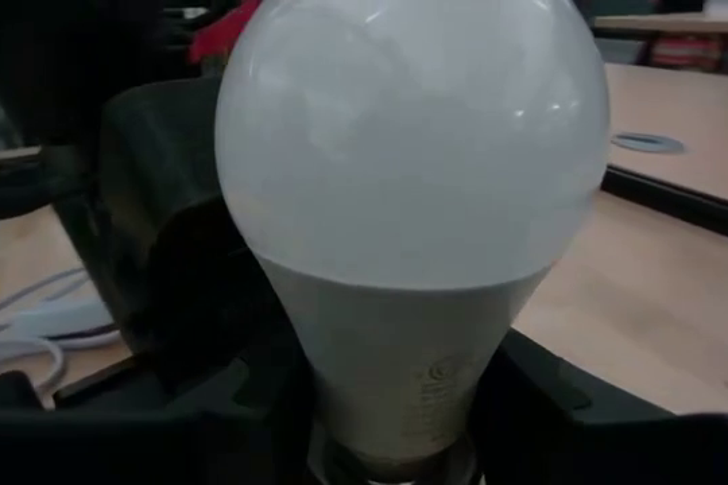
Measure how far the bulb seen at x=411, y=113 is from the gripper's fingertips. about 7.0 centimetres
